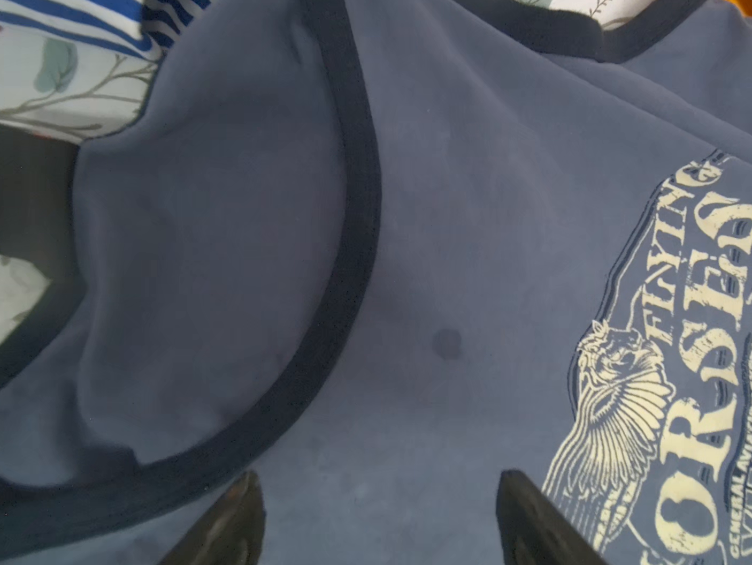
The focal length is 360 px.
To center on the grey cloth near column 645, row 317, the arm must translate right.
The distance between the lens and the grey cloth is 170 millimeters.
